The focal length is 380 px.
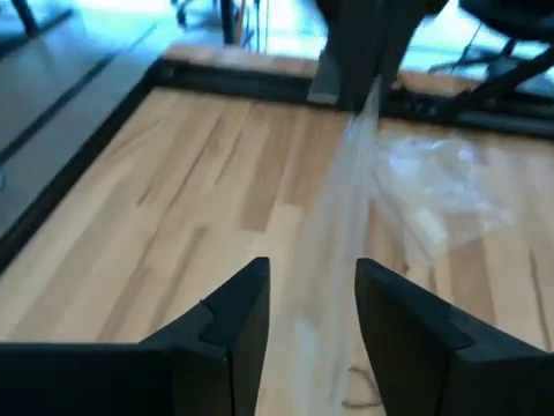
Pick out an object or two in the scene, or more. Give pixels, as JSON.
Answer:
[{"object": "clear bag", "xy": [352, 202]}]

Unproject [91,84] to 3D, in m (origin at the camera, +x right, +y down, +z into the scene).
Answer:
(-1.086, -0.721, 2.190)

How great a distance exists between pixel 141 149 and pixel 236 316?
1.781 ft

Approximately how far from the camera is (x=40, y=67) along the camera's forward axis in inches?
91.87

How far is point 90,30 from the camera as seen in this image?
2.716 m

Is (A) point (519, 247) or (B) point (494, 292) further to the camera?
(A) point (519, 247)

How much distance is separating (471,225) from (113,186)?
18.61 inches

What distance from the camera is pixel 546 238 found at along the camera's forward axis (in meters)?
0.452

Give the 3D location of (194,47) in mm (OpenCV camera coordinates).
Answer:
(-171, -331, 774)

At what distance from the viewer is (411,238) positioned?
45.2 cm

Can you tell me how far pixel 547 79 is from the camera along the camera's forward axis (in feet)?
2.140

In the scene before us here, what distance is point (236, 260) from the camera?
0.431 m

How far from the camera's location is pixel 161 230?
0.460m

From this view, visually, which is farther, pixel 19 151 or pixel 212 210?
pixel 19 151

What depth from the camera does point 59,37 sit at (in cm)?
264.2

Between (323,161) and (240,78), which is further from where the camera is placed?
(240,78)

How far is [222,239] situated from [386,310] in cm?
38.0

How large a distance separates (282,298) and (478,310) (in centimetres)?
20.7
